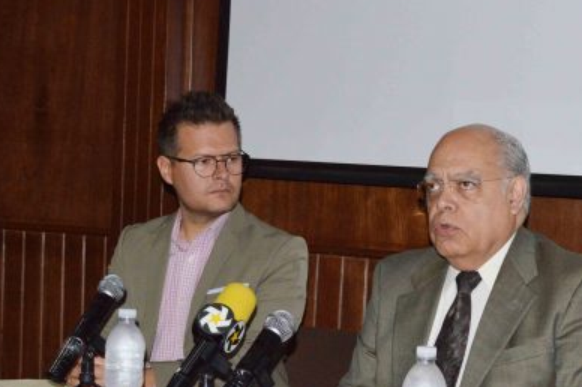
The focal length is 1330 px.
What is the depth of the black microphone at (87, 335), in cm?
281.4
